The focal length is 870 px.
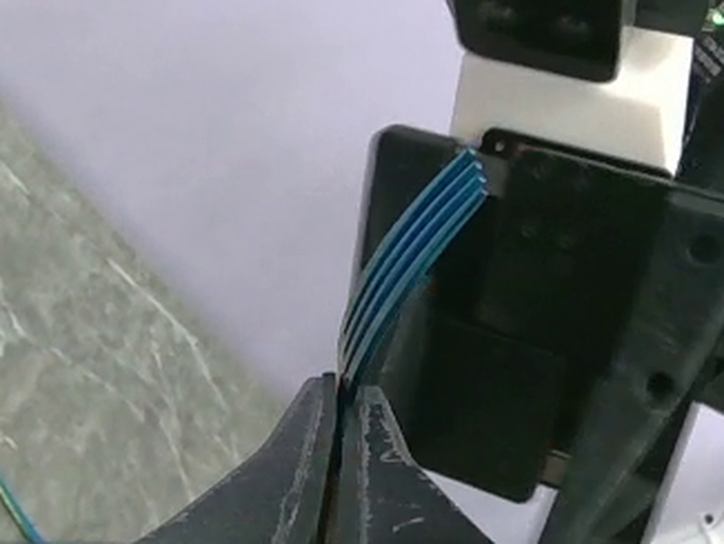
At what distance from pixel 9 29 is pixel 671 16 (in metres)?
0.664

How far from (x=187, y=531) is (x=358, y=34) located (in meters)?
0.658

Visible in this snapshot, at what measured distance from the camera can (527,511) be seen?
0.888m

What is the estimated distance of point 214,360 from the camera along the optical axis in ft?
2.457

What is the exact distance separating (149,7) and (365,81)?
0.183 meters

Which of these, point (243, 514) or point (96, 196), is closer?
point (243, 514)

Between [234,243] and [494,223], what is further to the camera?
[234,243]

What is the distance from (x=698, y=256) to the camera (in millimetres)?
194

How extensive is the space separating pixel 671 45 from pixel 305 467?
14.9 cm

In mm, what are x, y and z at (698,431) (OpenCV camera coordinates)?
(332, 158, 845)

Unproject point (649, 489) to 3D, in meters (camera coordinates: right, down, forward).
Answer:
(0.074, 0.056, 0.219)

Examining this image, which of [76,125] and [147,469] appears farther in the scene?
[76,125]

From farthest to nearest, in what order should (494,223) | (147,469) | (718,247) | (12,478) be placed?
(147,469)
(12,478)
(494,223)
(718,247)

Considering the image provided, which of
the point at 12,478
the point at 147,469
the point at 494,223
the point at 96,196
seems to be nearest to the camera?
the point at 494,223

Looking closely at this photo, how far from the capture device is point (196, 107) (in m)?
0.741

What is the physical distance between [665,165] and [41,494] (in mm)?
429

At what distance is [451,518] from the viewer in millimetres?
87

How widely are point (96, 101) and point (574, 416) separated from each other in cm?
61.8

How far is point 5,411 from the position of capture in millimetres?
526

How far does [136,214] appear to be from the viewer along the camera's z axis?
2.532ft

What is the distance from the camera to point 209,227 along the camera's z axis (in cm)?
78.5

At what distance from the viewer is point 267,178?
0.761 m

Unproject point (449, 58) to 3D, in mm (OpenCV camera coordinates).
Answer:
(71, -172, 706)
